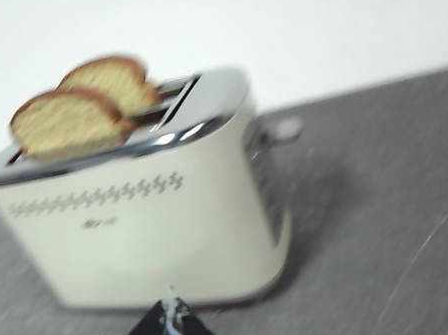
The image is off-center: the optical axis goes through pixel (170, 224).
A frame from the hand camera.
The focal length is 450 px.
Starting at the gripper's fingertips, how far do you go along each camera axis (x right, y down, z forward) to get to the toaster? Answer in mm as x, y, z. (6, -40, 208)
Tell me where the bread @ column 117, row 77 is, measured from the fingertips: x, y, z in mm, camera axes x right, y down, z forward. (-48, -159, 270)
